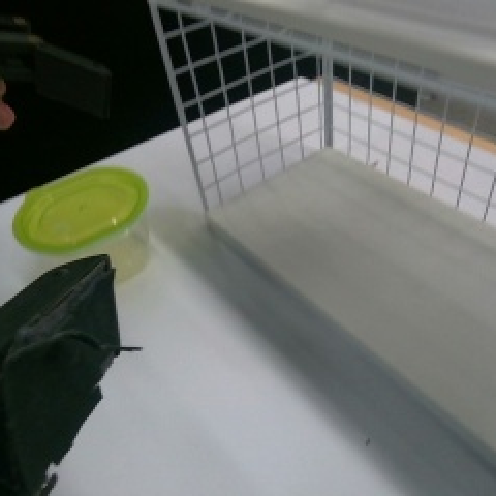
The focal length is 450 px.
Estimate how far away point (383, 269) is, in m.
0.328
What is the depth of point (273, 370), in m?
0.296
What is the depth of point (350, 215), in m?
0.375
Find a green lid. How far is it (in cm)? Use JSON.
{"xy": [81, 209], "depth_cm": 35.1}
